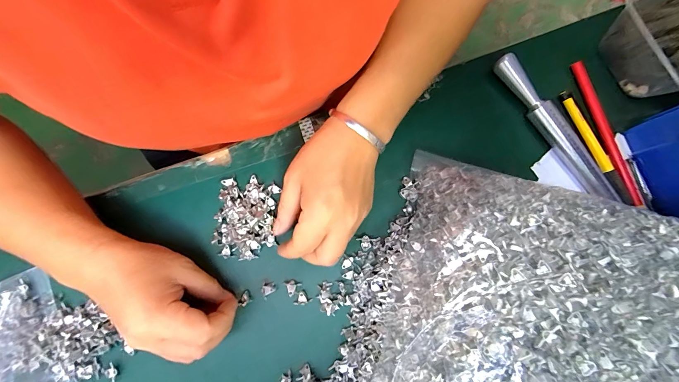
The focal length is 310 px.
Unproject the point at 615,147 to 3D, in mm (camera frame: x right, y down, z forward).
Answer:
(277, -44, 312)

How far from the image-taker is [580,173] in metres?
0.303

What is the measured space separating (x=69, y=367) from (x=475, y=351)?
1.116ft

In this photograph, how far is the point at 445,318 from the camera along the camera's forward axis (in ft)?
0.755

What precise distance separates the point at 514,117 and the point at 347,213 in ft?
0.736

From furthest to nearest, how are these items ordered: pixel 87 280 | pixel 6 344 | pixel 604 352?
pixel 6 344, pixel 87 280, pixel 604 352

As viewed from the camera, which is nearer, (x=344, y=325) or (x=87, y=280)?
(x=87, y=280)

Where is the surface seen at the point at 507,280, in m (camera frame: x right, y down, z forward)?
(0.118, 0.063, 0.217)

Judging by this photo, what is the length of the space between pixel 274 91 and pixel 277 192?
0.354 ft

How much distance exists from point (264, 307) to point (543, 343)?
222mm

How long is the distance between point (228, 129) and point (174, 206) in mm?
113

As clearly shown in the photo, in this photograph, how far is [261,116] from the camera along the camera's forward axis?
9.93 inches

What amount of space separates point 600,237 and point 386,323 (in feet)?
0.570

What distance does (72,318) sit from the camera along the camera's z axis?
281 millimetres

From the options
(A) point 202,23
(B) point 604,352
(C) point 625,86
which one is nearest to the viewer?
(A) point 202,23

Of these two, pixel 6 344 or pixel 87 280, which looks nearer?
pixel 87 280

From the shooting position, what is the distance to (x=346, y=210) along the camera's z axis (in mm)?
231

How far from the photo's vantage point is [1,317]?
277 millimetres

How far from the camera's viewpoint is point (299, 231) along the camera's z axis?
23.9 cm

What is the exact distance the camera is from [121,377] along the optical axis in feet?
0.926

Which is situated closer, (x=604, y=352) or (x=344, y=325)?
(x=604, y=352)

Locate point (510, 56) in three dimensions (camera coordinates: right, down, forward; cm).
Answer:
(16.9, -13.3, 30.6)

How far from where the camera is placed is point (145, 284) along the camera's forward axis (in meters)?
0.226
